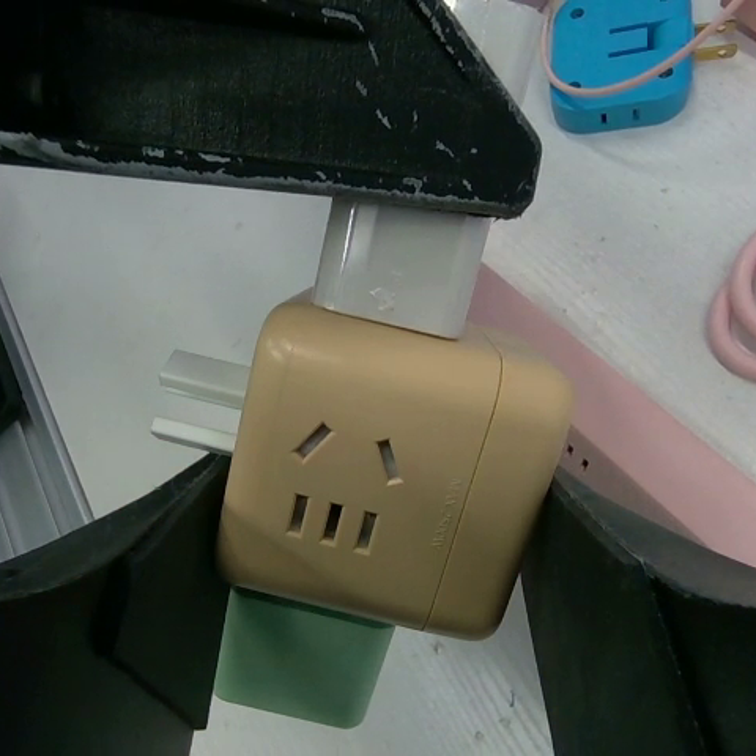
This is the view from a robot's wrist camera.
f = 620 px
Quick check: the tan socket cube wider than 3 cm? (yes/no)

Yes.

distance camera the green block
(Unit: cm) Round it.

Around 13 cm.

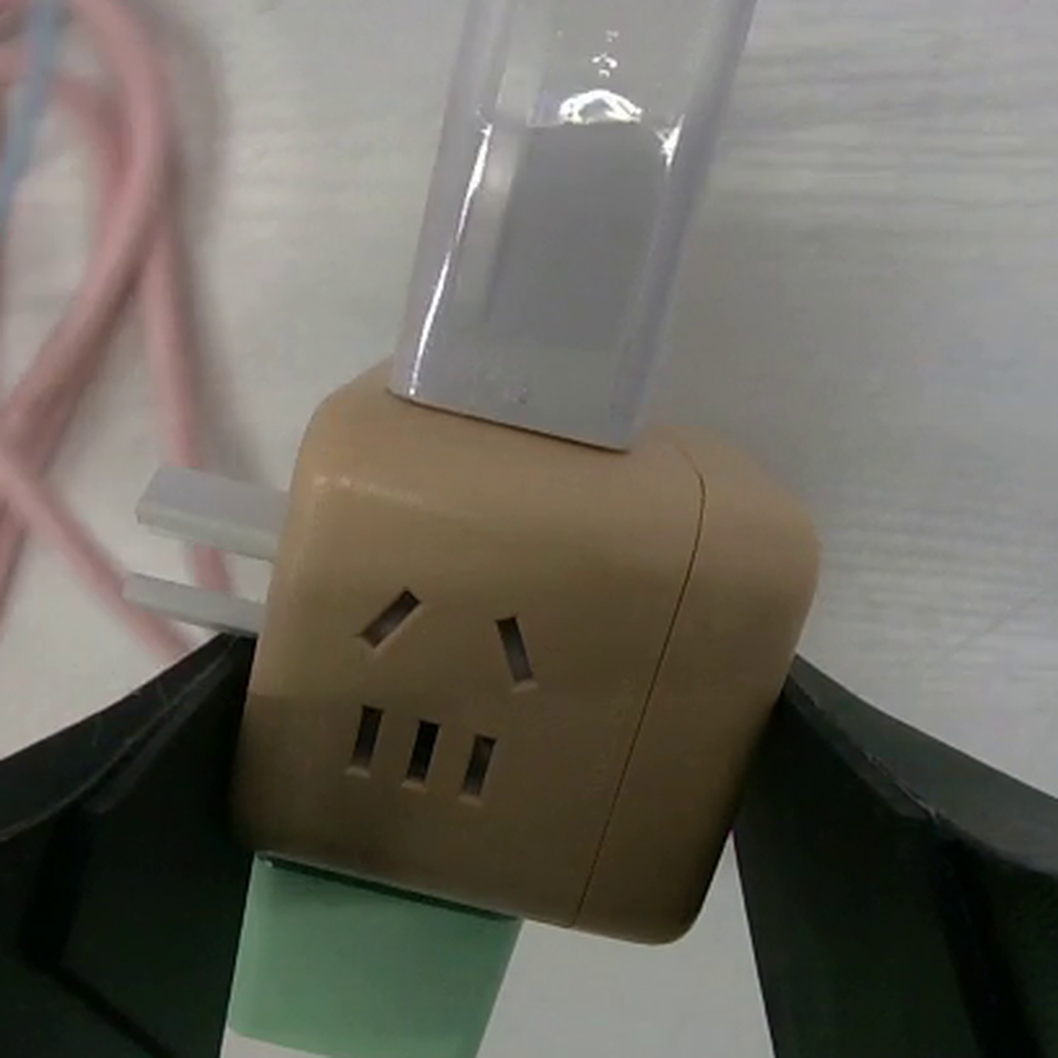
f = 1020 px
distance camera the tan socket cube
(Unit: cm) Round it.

Around 11 cm.

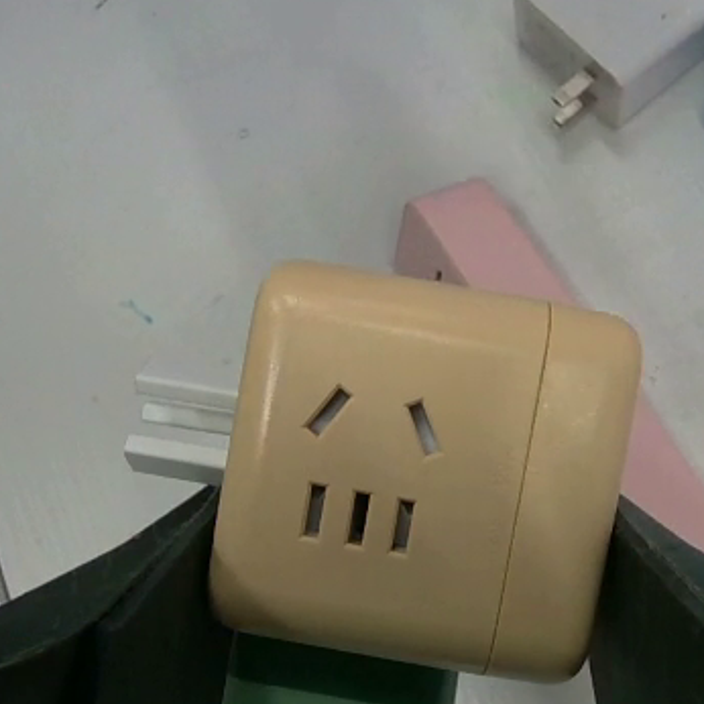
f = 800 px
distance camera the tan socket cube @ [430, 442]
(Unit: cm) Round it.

Around 11 cm.

